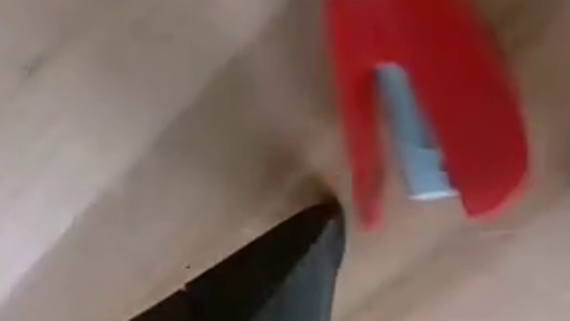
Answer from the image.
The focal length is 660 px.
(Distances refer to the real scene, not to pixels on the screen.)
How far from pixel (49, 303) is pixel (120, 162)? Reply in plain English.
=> They're about 3.2 centimeters apart.
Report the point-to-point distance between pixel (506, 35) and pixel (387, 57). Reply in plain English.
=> It comes to 1.7 centimeters.
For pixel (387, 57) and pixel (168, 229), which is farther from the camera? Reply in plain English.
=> Pixel (168, 229) is further away.
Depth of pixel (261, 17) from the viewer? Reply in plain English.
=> About 9.4 centimeters.
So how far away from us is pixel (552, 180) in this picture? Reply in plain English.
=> It's 9.6 centimeters away.
